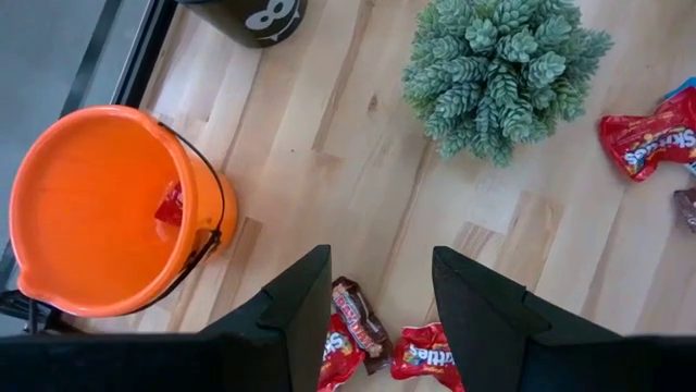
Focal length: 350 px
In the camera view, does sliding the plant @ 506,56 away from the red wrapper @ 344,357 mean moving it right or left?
right
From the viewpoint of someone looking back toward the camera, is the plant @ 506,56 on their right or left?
left
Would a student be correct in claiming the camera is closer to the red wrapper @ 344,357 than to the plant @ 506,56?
no
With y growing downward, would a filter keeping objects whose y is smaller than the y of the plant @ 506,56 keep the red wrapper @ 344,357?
no
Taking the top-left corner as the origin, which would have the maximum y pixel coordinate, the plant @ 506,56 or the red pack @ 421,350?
the red pack
